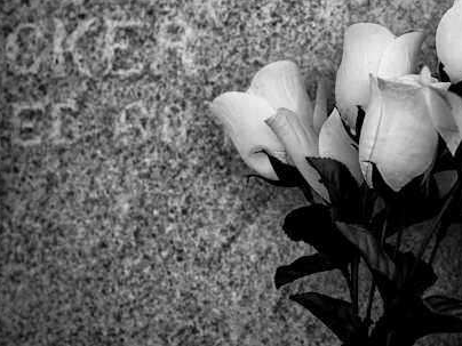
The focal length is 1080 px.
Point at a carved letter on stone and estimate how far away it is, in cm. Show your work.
Position in the image: (69, 47)
Endpoints: (64, 75), (79, 24)
Size in the image = √((79 − 64)² + (75 − 24)²) = 53 px
Real size ≈ 3.7 cm
Depth = focal length × real size ÷ size in the image = 1080 × 3.7 ÷ 53 = 75.4 cm
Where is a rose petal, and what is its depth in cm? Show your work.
Position in the image: (397, 134)
Endpoints: (397, 82), (397, 190)
Size in the image = 190 − 82 = 108 px
Real size ≈ 5.6 cm
Depth = focal length × real size ÷ size in the image = 1080 × 5.6 ÷ 108 = 56.0 cm
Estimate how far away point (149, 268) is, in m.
0.719
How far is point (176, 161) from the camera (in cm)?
72.1
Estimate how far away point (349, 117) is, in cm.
62.7
